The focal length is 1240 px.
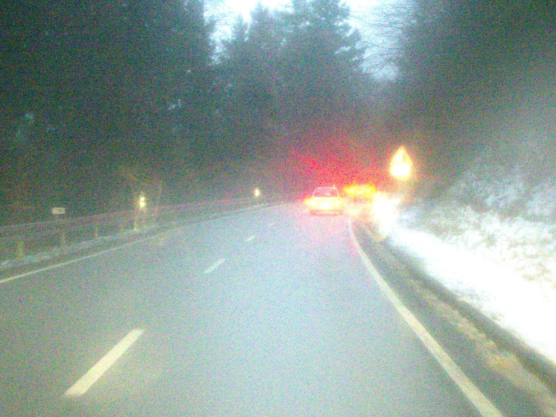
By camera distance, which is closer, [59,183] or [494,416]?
[494,416]

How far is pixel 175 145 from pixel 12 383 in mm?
53451

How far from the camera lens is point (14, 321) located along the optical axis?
13.3 metres

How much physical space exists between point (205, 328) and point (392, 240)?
33.1 m

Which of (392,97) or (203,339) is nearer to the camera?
(203,339)

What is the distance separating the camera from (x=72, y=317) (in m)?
13.8

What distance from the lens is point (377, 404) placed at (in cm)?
872

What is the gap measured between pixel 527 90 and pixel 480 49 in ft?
35.0

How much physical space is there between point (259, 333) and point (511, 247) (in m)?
9.41

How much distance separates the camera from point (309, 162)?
45598mm

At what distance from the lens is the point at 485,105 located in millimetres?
44922

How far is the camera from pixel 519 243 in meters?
20.7

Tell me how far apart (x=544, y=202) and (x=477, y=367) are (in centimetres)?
1146

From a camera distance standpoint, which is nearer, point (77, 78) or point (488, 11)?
point (488, 11)

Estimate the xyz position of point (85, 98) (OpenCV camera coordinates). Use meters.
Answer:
(-6.96, -3.96, 44.74)

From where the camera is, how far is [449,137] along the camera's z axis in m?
45.0

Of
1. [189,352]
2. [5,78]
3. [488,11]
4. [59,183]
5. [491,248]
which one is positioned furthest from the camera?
[5,78]

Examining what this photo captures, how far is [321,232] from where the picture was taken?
45.7 metres

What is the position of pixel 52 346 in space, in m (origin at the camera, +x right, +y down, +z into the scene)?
(-2.05, 1.25, 11.29)

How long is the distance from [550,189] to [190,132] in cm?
4296

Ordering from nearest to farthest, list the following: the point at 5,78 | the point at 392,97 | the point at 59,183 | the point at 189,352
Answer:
the point at 189,352 → the point at 392,97 → the point at 59,183 → the point at 5,78

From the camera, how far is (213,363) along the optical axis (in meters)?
10.5

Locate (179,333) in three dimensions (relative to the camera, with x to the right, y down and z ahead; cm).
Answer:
(-97, 123, 1220)
